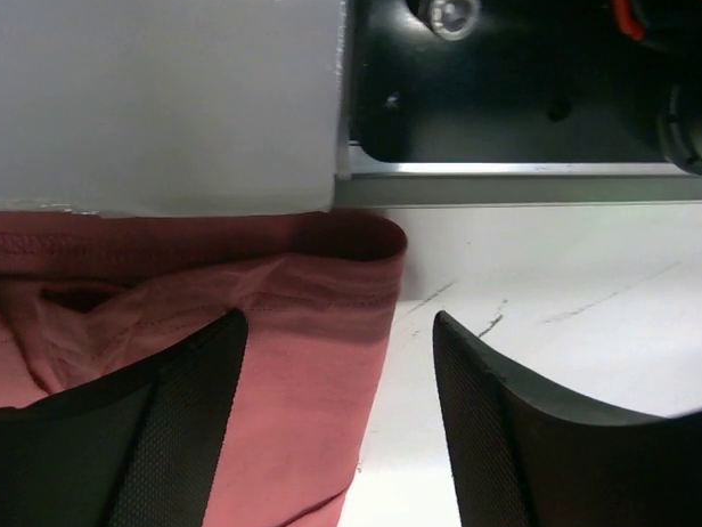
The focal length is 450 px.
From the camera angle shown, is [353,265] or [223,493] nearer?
[353,265]

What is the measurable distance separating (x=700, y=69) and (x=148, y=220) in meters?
0.132

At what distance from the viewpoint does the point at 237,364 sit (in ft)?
0.457

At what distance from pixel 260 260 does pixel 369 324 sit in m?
0.041

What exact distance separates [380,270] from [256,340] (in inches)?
1.92

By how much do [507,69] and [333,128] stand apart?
0.142ft

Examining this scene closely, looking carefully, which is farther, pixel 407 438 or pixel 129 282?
pixel 407 438

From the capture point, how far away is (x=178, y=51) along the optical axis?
0.294ft

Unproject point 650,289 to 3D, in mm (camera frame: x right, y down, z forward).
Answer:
(122, 10, 180)

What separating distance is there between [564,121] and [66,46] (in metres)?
0.114

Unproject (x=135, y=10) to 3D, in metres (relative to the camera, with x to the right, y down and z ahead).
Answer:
(-0.041, -0.048, 0.084)

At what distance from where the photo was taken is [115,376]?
90 millimetres

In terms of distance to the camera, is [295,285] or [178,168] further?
[295,285]

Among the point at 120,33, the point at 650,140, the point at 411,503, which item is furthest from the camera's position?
the point at 411,503

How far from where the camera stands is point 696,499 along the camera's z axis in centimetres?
3.8

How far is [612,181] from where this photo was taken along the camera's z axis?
0.139 metres

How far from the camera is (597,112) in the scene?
115 mm

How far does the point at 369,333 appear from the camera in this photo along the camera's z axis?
146 mm

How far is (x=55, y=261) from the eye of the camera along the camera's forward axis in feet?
0.381

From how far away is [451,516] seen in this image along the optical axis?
0.316 metres

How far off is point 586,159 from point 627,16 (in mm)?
36

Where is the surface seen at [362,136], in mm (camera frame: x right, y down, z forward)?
(3, -31, 108)

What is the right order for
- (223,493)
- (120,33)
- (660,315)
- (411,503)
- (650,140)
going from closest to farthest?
1. (120,33)
2. (650,140)
3. (660,315)
4. (223,493)
5. (411,503)
